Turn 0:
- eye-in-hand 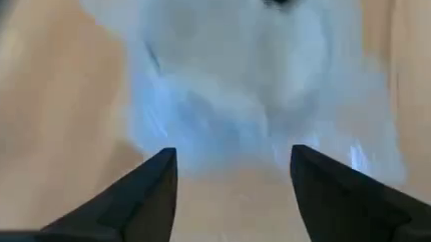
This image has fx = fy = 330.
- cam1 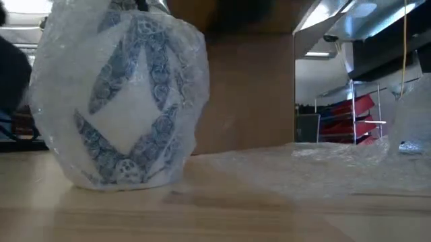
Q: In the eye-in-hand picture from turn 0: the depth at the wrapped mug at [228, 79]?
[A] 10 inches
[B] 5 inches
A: [A] 10 inches
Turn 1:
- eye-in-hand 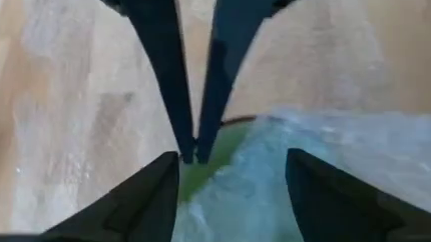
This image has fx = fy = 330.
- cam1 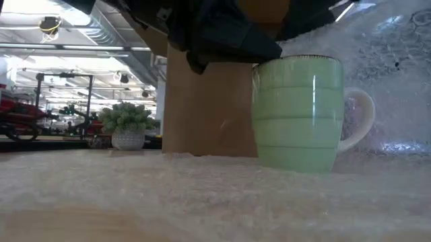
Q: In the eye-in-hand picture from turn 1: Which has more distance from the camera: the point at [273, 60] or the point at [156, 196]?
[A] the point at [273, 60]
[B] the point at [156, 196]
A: [A] the point at [273, 60]
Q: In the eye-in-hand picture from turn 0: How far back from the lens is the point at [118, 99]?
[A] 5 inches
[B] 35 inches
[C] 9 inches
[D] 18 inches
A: [C] 9 inches
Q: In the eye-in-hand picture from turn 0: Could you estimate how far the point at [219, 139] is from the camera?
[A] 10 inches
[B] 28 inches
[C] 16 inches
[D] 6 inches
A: [A] 10 inches
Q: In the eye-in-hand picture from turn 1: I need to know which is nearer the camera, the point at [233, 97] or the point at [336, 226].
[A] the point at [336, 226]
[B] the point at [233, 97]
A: [A] the point at [336, 226]
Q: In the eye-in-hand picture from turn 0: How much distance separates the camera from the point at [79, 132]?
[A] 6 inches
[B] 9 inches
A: [B] 9 inches
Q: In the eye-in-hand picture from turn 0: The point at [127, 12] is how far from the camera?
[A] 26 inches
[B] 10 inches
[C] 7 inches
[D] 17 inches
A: [B] 10 inches
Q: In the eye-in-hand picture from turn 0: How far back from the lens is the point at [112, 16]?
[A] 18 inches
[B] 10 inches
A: [B] 10 inches
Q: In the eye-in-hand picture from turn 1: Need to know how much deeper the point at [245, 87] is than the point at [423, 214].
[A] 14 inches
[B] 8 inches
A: [B] 8 inches
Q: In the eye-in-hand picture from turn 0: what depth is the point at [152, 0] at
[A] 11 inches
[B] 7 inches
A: [A] 11 inches
